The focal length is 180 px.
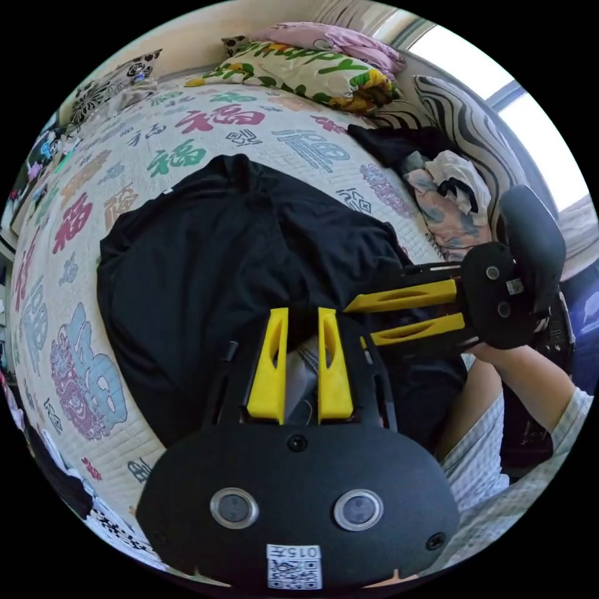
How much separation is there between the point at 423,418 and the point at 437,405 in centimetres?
4.3

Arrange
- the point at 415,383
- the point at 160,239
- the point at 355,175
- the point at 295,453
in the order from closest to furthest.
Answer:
the point at 295,453
the point at 160,239
the point at 415,383
the point at 355,175

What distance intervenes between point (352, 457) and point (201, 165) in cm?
34.5

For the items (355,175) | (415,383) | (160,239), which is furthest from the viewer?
(355,175)

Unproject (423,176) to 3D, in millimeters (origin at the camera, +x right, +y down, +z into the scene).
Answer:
(307, -324, 309)

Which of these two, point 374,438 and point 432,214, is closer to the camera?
point 374,438

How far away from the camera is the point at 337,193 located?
25.2cm

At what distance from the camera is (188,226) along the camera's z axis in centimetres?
16.3

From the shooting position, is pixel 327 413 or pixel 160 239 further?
pixel 160 239

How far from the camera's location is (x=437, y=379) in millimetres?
238

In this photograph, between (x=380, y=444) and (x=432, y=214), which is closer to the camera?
(x=380, y=444)

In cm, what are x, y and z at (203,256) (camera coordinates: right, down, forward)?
(-10.5, -5.1, 16.6)

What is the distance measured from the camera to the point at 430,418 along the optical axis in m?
0.220

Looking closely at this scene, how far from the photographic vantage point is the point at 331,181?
25.6 cm

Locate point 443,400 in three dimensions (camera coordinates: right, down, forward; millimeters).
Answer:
(264, 178, 235)

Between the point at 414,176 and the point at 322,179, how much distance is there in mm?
287

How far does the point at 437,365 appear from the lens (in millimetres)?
242

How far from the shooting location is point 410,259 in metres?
0.265

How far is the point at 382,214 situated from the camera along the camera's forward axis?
27.7 centimetres

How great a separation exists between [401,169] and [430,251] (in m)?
0.249

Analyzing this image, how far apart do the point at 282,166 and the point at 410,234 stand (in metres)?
0.269

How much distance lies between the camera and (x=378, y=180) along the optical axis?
12.16 inches

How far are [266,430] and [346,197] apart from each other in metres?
0.316
